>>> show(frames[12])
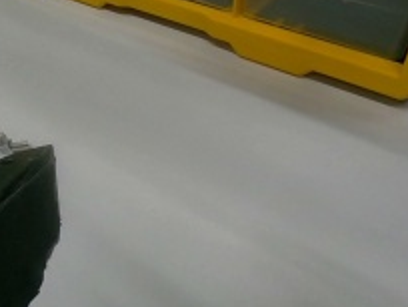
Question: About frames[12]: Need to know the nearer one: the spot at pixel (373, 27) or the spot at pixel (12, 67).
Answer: the spot at pixel (373, 27)

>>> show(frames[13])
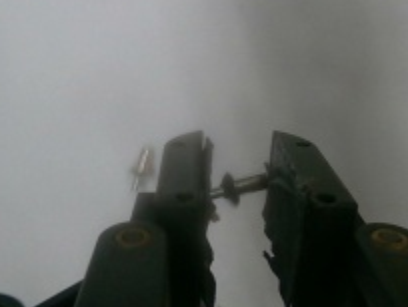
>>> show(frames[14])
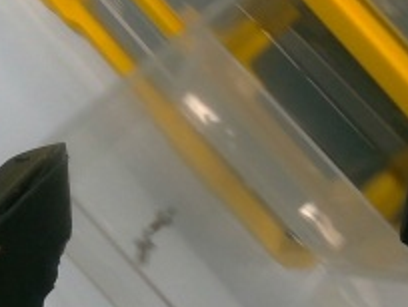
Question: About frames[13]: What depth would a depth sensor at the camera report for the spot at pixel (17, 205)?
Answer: approx. 0.17 m

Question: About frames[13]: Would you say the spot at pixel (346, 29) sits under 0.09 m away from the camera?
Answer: no

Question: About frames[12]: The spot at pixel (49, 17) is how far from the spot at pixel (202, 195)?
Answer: approx. 0.24 m

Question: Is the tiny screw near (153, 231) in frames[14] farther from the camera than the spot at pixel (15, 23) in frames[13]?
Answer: yes

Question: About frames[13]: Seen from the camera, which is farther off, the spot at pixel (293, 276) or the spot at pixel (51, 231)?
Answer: the spot at pixel (51, 231)

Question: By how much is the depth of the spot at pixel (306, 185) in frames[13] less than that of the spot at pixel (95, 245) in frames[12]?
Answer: 0.12 m

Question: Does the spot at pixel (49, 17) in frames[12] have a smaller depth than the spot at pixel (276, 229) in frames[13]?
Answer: no

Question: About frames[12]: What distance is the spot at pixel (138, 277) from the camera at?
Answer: approx. 0.19 m

